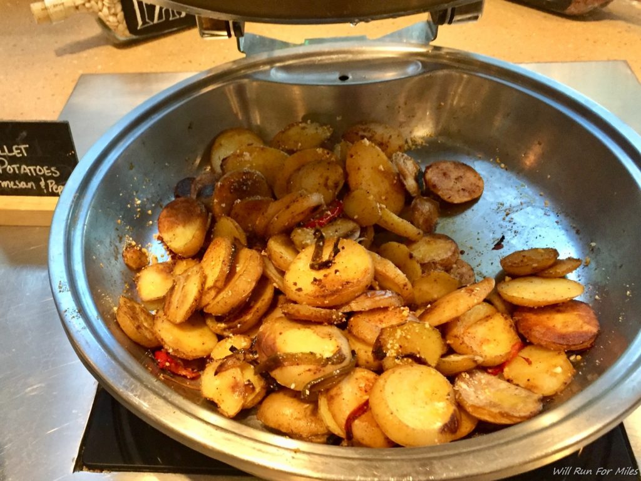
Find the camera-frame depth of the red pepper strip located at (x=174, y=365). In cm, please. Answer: about 44.5cm
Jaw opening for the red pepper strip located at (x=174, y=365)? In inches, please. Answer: about 0.3in
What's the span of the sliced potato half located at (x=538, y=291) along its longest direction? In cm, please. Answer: about 5.0cm
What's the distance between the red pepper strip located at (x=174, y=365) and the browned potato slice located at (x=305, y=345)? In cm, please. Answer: about 8.9cm
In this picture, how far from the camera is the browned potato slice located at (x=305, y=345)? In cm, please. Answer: about 40.5cm
